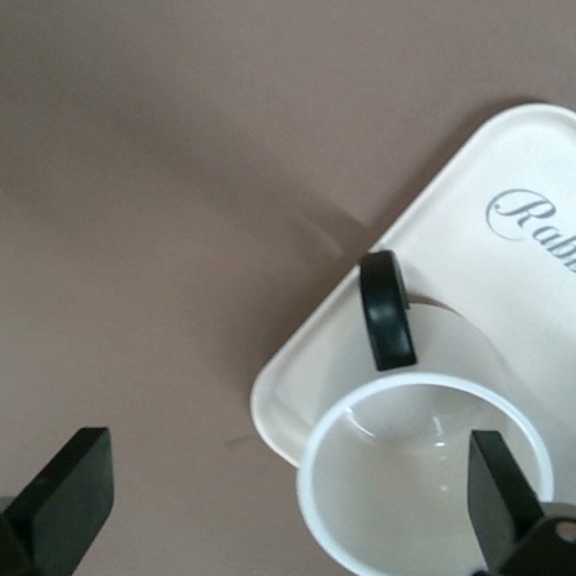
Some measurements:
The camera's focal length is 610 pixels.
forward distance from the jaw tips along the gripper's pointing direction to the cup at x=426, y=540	9 centimeters
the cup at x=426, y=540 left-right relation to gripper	Right
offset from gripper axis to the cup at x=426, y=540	Right 5 centimeters, down 8 centimeters
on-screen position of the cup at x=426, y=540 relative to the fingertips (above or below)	Below
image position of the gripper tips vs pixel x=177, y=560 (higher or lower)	Higher
